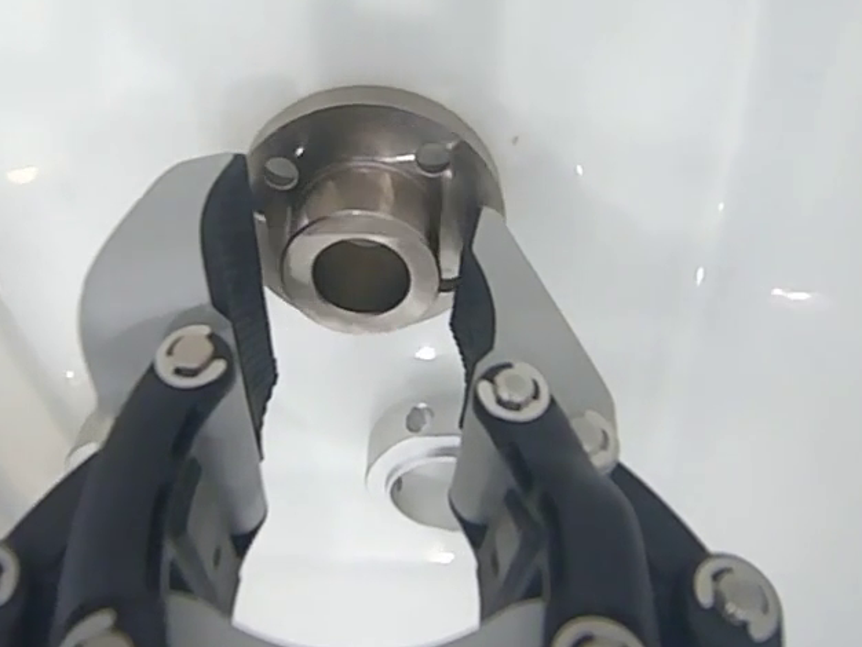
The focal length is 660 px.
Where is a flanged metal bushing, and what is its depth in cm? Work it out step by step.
Position in the image: (375, 179)
Edge pixels: (359, 87), (398, 328)
Apparent span = √((398 − 359)² + (328 − 87)²) = 244 px
Actual span ≈ 4.7 cm
Depth = focal length × actual span / apparent span = 660 × 4.7 / 244 = 12.7 cm
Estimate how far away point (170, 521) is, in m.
0.07
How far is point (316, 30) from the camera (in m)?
0.12
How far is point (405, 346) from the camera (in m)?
0.17
